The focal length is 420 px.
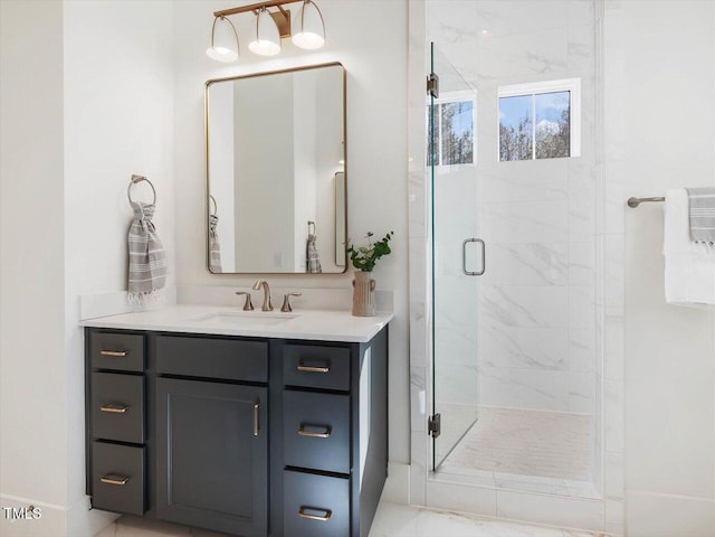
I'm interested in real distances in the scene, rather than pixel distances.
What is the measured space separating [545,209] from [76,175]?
2.68m

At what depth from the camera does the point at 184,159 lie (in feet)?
7.51

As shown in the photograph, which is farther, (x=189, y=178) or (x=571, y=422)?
(x=571, y=422)

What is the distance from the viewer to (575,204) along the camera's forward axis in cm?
280

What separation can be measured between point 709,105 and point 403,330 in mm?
1523

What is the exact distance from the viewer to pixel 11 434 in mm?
1800

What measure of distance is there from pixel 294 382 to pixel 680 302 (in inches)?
58.4

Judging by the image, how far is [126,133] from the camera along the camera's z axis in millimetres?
1999

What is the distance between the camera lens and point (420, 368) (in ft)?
6.31

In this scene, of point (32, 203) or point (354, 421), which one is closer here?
point (354, 421)

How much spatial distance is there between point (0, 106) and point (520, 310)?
3.05 meters

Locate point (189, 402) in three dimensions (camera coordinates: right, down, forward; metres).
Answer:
(-0.65, 0.52, 1.63)

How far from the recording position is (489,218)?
2951 mm

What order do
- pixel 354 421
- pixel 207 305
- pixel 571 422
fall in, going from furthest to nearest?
1. pixel 571 422
2. pixel 207 305
3. pixel 354 421

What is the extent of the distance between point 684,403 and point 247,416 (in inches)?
68.3

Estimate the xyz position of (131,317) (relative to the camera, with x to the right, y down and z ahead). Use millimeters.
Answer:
(-1002, 215, 1861)

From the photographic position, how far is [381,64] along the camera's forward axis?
77.7 inches

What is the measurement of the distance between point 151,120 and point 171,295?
92 centimetres

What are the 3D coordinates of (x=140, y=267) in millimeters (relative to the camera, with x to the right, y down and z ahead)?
(-1034, -3, 2000)

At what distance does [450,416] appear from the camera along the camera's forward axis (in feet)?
7.10

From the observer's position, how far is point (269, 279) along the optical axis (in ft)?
7.11

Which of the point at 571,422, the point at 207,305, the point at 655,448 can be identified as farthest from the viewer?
the point at 571,422

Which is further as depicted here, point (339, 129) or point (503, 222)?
point (503, 222)
